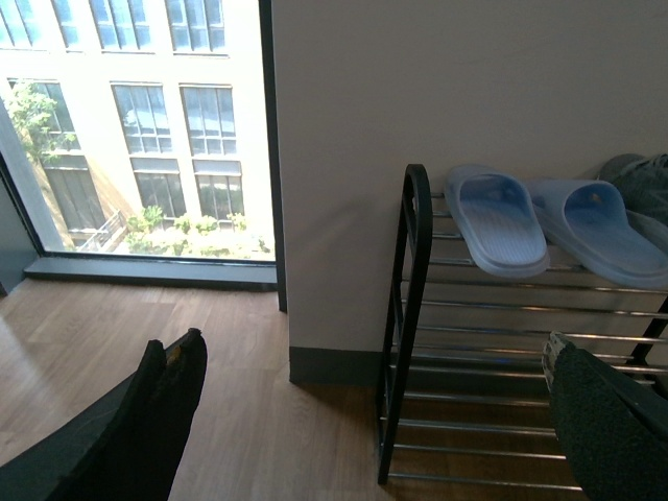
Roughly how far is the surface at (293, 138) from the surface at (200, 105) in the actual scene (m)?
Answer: Somewhere around 0.533 metres.
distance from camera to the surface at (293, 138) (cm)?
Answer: Its depth is about 55.5 centimetres.
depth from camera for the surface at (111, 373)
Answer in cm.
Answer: It's about 94.8 centimetres away.
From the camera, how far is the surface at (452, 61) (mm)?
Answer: Close to 489 millimetres.
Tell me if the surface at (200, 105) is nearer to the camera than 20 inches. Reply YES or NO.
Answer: NO
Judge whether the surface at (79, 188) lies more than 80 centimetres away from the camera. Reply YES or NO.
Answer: YES
